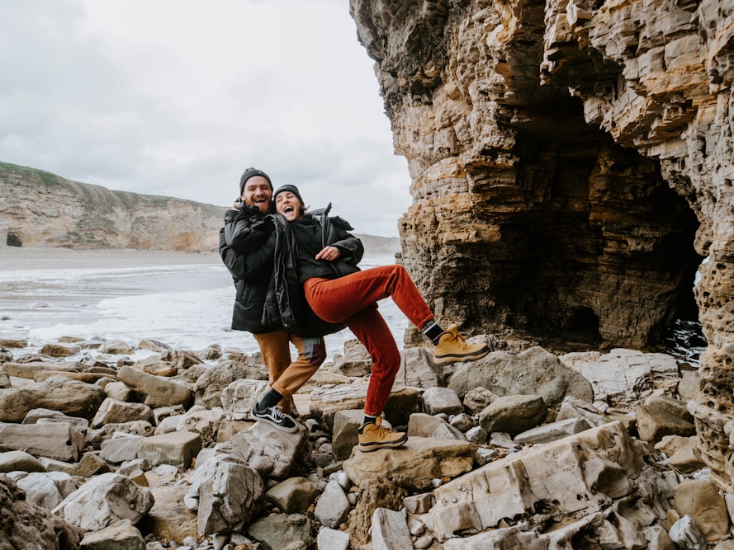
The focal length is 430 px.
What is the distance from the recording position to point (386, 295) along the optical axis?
2.73 meters

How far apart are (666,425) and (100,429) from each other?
17.7ft

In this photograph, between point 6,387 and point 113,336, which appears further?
point 113,336

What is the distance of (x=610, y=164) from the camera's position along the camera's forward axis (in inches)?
337

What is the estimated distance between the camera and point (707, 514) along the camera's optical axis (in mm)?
2624

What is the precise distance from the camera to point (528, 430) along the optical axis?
3.79m

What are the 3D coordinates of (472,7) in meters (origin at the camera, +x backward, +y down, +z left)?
(-8.39, -5.14, -2.02)

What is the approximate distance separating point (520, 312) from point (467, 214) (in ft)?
11.7

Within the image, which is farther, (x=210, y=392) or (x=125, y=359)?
(x=125, y=359)

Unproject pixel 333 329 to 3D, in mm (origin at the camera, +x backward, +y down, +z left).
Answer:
(-3279, 413, 252)

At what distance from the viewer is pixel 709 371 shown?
3.22 meters

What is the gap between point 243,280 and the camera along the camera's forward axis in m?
3.26

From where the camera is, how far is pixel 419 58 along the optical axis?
1118cm

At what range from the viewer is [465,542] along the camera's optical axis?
227cm

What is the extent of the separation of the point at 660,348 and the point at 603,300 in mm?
1555

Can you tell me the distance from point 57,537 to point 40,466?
4.47 ft

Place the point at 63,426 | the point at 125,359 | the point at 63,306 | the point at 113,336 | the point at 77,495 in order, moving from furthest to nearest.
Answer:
the point at 63,306
the point at 113,336
the point at 125,359
the point at 63,426
the point at 77,495

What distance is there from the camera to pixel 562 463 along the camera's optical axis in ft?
8.63

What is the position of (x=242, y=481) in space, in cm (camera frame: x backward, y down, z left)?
(-272, 131, 79)

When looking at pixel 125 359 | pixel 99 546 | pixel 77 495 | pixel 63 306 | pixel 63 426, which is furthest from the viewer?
pixel 63 306

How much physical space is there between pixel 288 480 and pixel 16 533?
59.9 inches

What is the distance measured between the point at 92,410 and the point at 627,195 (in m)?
9.62
